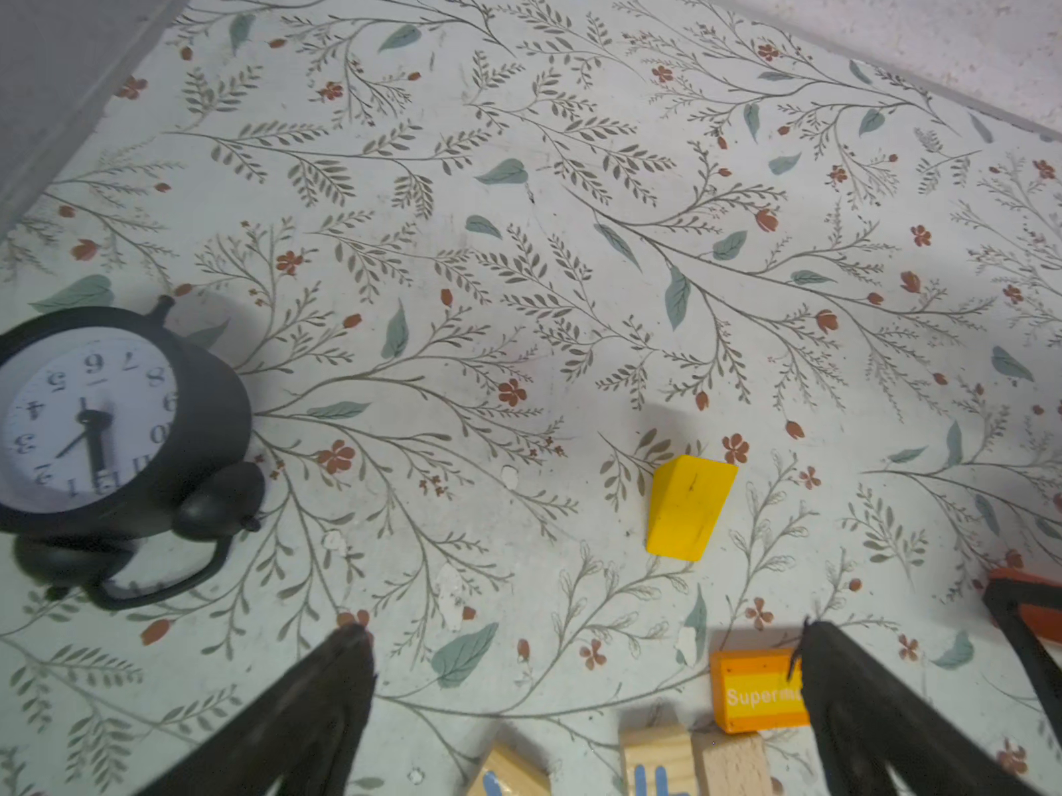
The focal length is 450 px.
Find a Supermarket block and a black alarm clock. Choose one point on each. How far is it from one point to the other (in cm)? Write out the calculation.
Supermarket block: at (658, 758), depth ~ 19.5 cm
Black alarm clock: at (122, 418), depth ~ 18.7 cm
Gap in the image plane ~ 26.5 cm
Depth gap = 19.5 - 18.7 = 0.8 cm
Distance = sqrt(gap in the image plane**2 + depth gap**2) = sqrt(26.5**2 + 0.8**2) = 26.5 cm
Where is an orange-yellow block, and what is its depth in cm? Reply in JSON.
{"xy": [755, 692], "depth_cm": 20.7}
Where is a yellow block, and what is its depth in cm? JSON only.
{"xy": [693, 482], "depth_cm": 21.0}
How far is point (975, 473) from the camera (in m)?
0.271
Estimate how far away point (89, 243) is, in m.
0.233
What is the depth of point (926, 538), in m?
0.254
